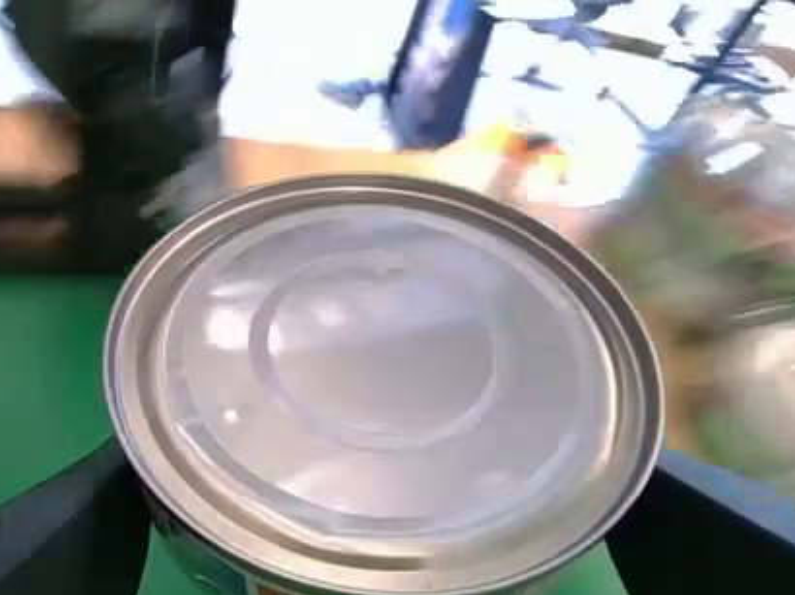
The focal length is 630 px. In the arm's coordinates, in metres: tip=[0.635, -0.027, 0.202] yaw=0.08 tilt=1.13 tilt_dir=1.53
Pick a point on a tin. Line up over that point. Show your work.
Tin: at (382, 369)
Where the gripper would land: (384, 455)
Gap right in the picture ≈ -0.007 m
Gap up in the picture ≈ 0.001 m
Picture right, in the arm's axes = (cos(yaw), sin(yaw)) = (cos(0.08), sin(0.08)) = (0.997, 0.080)
Picture up, in the arm's axes = (-sin(yaw), cos(yaw)) = (-0.080, 0.997)
Move = gap right · picture right + gap up · picture up = -0.007 · (0.997, 0.080) + 0.001 · (-0.080, 0.997) = (-0.007, 0.000) m
Target = tip + move = (0.635, -0.027) + (-0.007, 0.000) = (0.628, -0.027) m
Distance to move = √((-0.007)² + 0.000²) = 0.007 m
Already lined up (within 0.02 m)? 0.007 < 0.02, so yes
